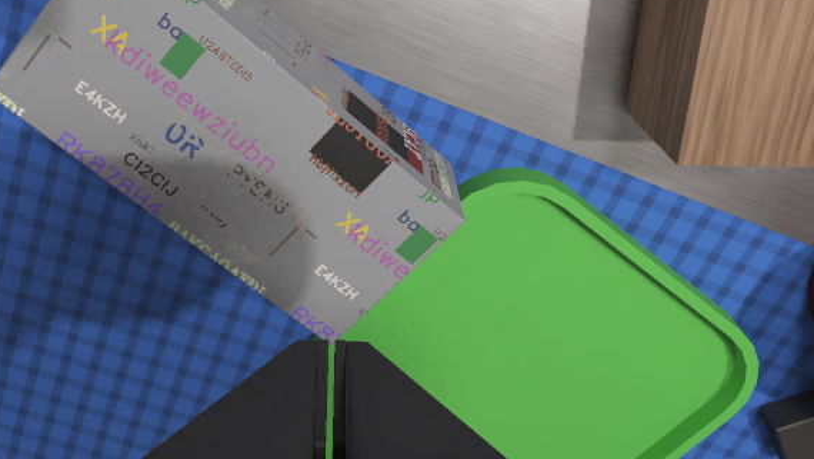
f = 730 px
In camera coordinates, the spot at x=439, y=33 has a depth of 25.4 centimeters.
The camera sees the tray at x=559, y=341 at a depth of 30.1 centimeters.
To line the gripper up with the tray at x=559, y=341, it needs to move 9.0 centimeters to the right.
